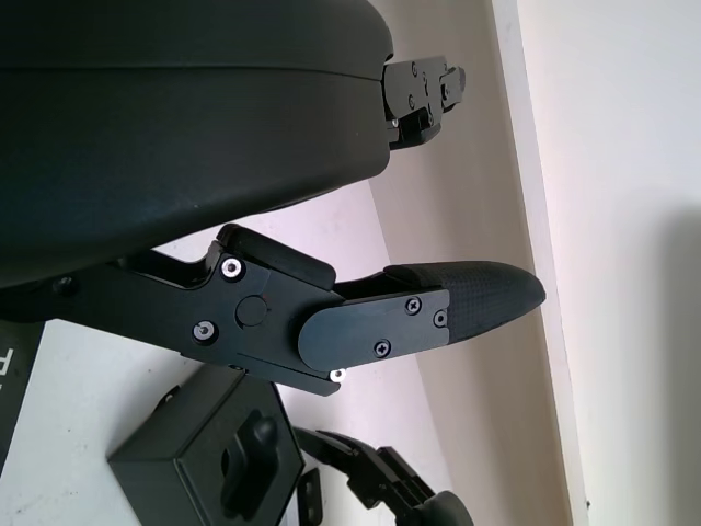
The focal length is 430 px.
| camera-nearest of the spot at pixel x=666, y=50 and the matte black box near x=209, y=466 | The matte black box near x=209, y=466. |
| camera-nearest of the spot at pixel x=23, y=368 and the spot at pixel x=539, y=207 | The spot at pixel x=23, y=368. |
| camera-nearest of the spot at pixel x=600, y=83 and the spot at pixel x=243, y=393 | The spot at pixel x=243, y=393. |
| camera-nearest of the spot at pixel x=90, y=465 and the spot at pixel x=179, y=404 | The spot at pixel x=90, y=465. |
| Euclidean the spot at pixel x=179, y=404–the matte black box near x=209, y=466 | 2.8 centimeters. |
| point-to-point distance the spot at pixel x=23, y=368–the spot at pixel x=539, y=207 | 40.4 centimeters. |
